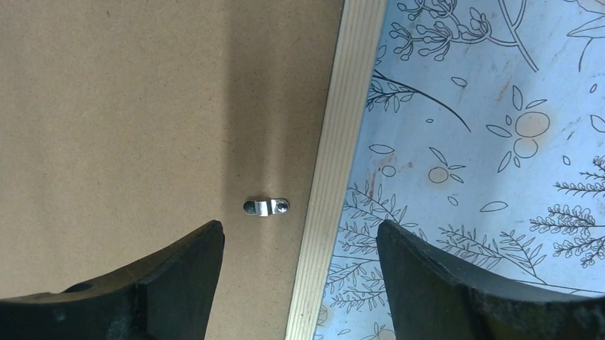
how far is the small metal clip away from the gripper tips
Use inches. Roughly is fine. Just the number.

1

